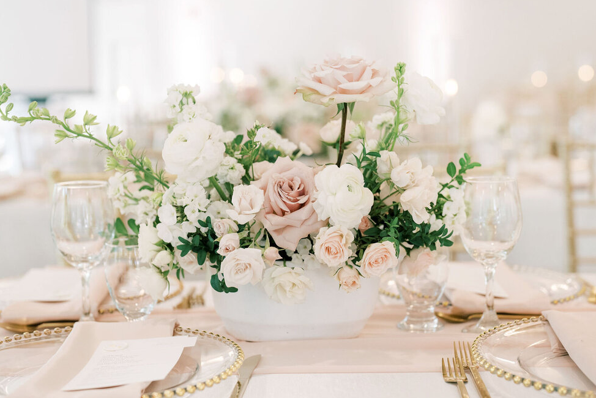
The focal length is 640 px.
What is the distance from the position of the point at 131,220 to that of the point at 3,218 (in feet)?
5.92

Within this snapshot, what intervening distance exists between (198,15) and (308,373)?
19.5 feet

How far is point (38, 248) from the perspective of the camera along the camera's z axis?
252cm

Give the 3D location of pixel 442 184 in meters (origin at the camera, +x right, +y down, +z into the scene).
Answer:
(0.20, -0.02, 0.88)

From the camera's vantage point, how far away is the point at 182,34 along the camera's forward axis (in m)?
6.29

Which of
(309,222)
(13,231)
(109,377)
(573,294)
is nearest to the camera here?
(109,377)

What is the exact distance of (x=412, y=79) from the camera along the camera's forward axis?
84cm

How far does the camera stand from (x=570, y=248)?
199 cm

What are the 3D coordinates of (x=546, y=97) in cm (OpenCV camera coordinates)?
(224, -91, 574)

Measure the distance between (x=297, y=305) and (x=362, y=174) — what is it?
195 millimetres

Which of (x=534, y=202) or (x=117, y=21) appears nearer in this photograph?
(x=534, y=202)

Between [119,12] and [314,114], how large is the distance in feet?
10.9

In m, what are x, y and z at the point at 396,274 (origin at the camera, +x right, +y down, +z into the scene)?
(0.14, 0.11, 0.91)

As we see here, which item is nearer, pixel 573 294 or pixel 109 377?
pixel 109 377

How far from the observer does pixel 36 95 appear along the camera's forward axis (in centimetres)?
617

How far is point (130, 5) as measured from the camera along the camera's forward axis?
6238 millimetres

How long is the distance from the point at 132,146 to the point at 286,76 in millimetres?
5230

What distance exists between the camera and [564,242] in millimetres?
2611

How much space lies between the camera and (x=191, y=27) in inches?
247

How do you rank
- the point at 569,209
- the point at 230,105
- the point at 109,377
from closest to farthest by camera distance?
1. the point at 109,377
2. the point at 569,209
3. the point at 230,105

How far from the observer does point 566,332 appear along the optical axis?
746mm

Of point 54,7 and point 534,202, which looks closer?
point 534,202

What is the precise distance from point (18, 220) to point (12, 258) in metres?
0.15
